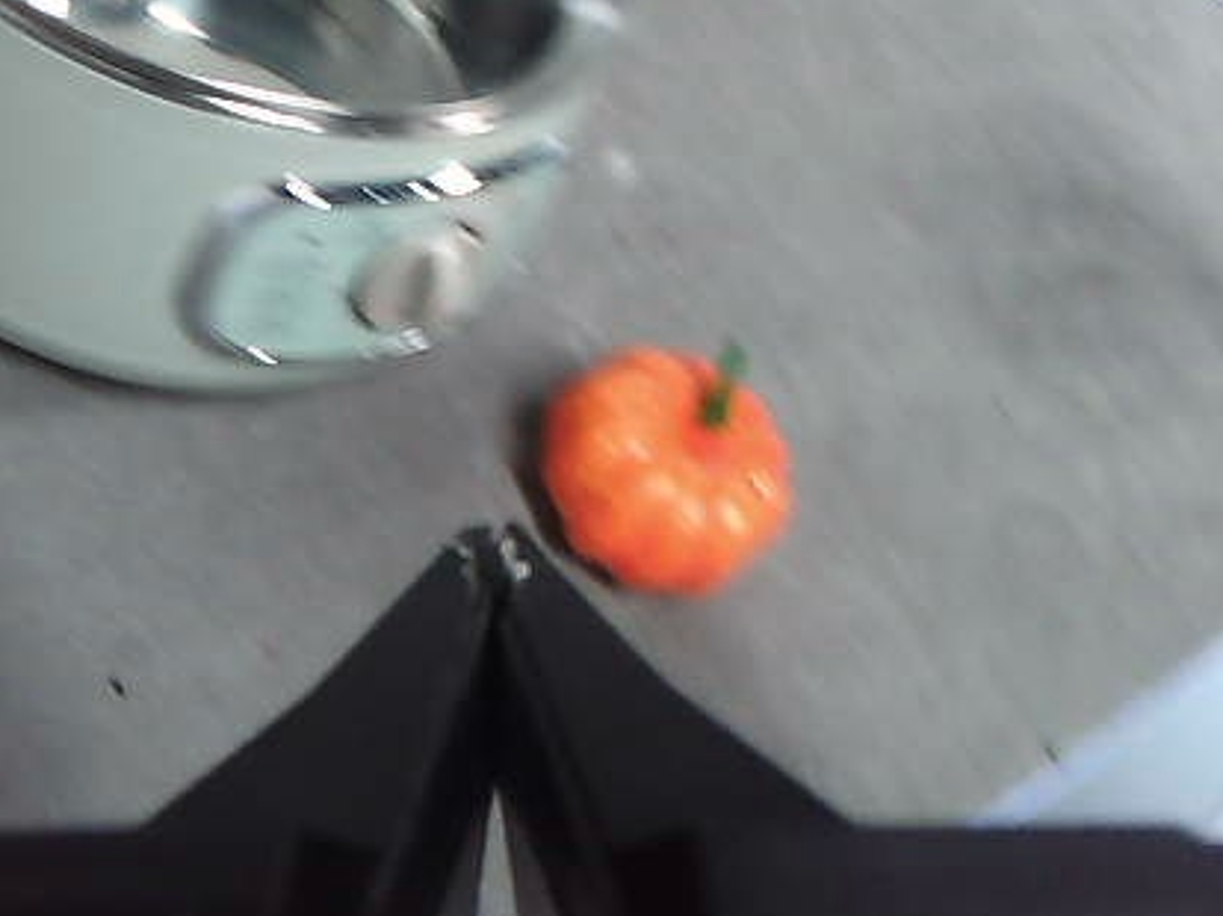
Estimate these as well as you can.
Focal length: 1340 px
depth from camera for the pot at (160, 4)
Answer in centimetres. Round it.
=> About 52 centimetres
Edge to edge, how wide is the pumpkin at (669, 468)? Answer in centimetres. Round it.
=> About 9 centimetres
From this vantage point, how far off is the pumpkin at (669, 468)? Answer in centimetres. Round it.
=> About 43 centimetres
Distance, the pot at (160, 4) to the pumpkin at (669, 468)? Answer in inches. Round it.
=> About 10 inches
